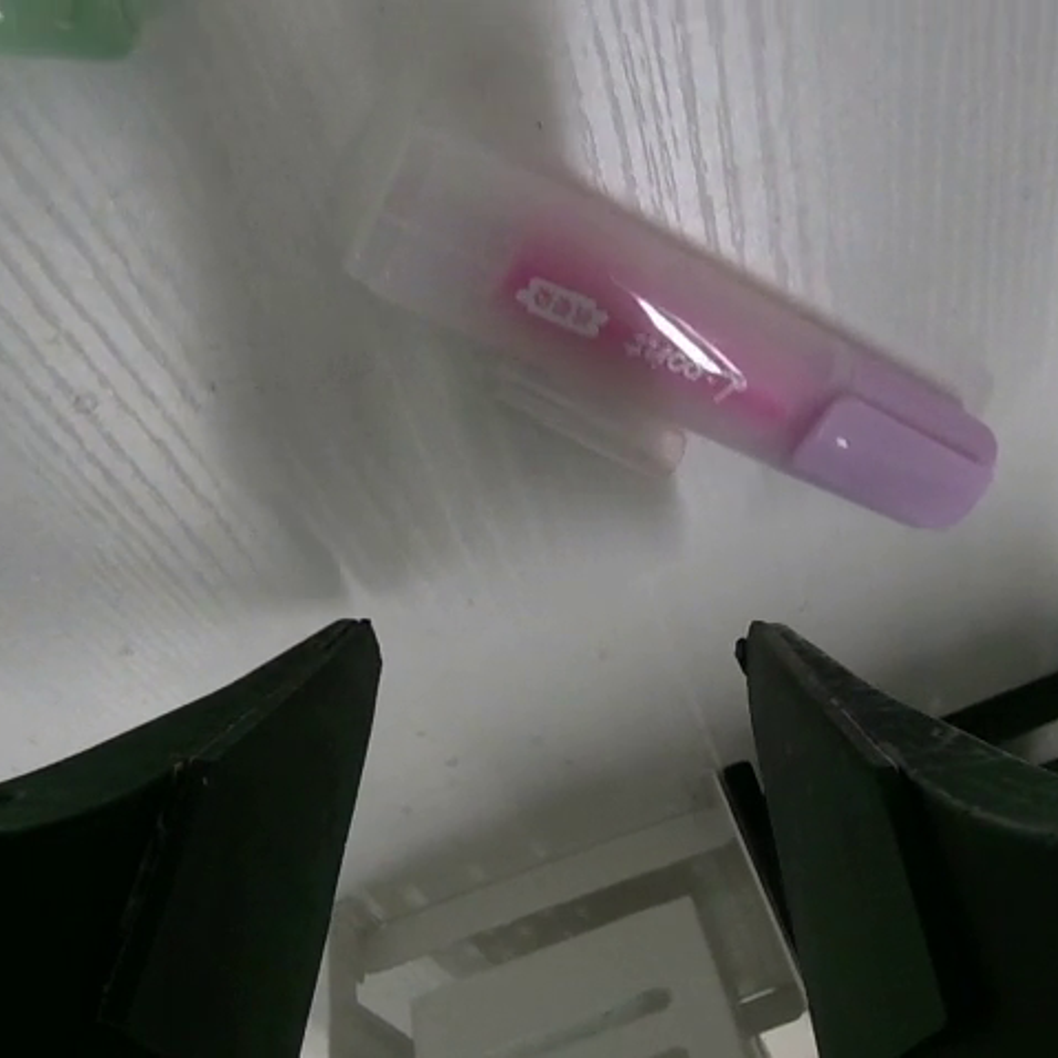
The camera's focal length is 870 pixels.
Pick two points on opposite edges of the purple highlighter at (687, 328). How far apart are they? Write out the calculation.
Physical size ≈ 2.4 cm
Endpoints: (649, 408), (720, 263)
Apparent size = √((720 - 649)² + (408 - 263)²) = 161 px
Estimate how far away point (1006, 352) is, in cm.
15.6
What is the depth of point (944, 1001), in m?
0.07
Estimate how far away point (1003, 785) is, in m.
0.08
